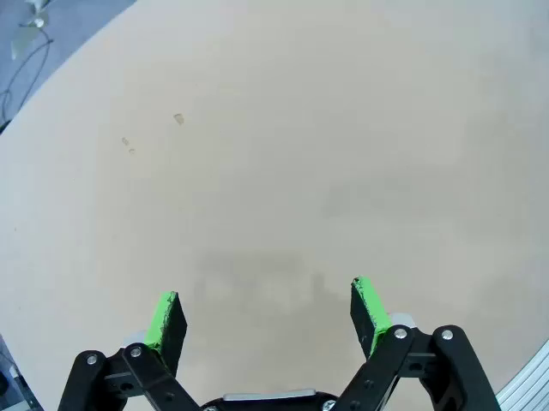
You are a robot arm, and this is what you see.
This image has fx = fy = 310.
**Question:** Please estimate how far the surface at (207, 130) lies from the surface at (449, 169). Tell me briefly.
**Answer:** ~0.218 m

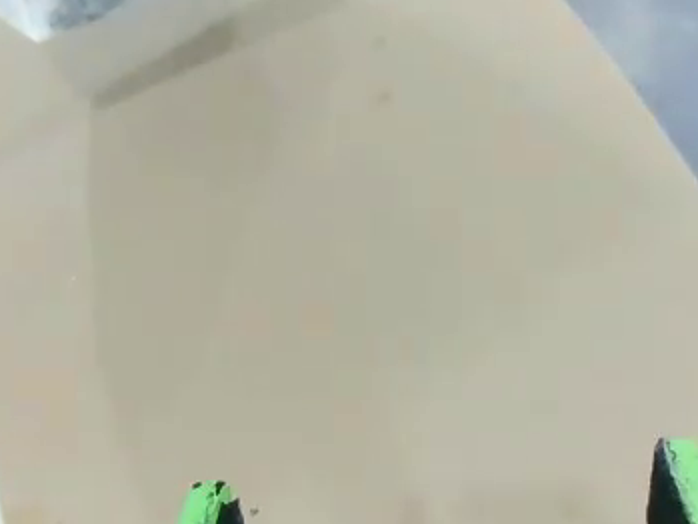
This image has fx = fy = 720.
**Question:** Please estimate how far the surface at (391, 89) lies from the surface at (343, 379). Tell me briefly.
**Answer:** ~0.247 m

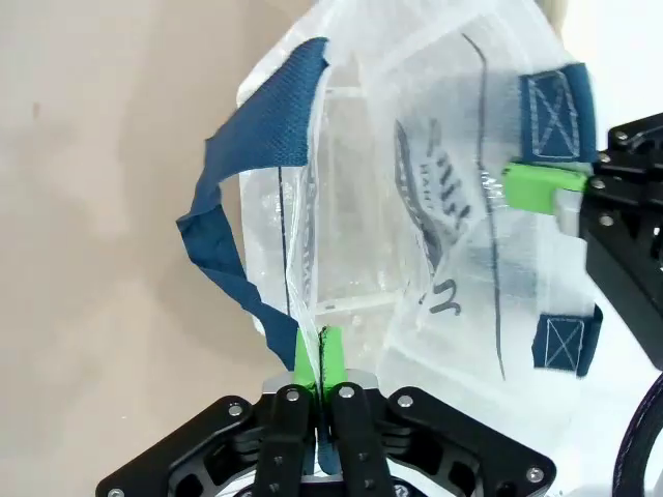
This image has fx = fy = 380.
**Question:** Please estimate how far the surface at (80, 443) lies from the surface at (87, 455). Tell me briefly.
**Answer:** ~0.017 m

